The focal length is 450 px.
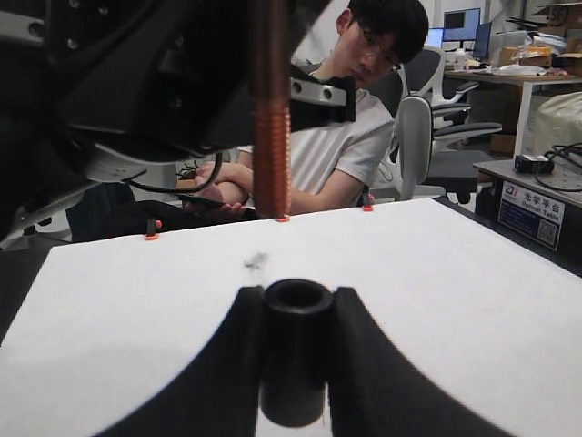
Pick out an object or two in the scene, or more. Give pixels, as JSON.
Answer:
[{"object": "black sleeve", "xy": [296, 356]}]

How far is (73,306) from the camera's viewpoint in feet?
1.548

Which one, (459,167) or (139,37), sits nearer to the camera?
(139,37)

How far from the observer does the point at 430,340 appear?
1.328 feet

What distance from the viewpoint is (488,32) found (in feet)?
11.546

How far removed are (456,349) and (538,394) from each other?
71 mm

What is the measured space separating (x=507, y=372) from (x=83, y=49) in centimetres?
37.8

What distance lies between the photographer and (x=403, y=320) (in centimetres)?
43.5

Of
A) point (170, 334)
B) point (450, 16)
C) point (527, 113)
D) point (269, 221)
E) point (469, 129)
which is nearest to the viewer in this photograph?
point (170, 334)

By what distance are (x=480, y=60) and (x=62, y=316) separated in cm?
378.3

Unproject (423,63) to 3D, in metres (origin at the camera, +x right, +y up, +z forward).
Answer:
(0.874, 0.926, 3.060)

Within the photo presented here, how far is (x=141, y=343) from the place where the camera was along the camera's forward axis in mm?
407

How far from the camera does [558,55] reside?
111.71 inches

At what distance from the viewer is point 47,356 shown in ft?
1.292

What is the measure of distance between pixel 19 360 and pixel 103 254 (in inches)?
8.17

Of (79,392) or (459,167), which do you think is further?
(459,167)

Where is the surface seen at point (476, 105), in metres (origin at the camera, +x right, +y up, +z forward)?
(1.369, 0.701, 3.371)

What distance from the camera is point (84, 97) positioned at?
0.116 meters
